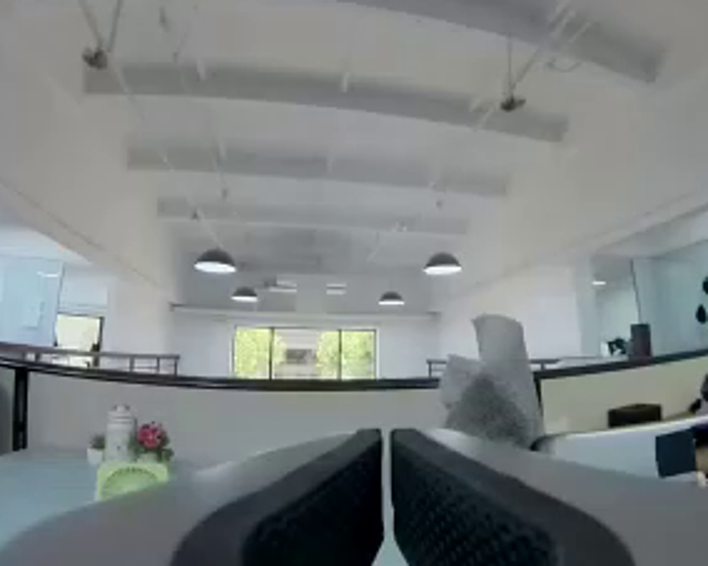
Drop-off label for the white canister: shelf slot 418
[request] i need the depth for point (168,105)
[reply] roughly 368cm
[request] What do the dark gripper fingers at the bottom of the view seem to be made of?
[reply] They seem to be made of textured black rubber or plastic.
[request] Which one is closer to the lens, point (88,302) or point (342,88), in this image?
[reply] point (342,88)
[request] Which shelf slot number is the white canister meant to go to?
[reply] The white canister is meant to go to shelf slot 418.
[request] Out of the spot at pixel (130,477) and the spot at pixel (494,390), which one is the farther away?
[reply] the spot at pixel (130,477)
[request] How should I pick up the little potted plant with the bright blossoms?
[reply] Gently, by its base.
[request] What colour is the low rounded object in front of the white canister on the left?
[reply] It is light green.
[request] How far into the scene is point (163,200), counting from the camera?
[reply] roughly 563cm
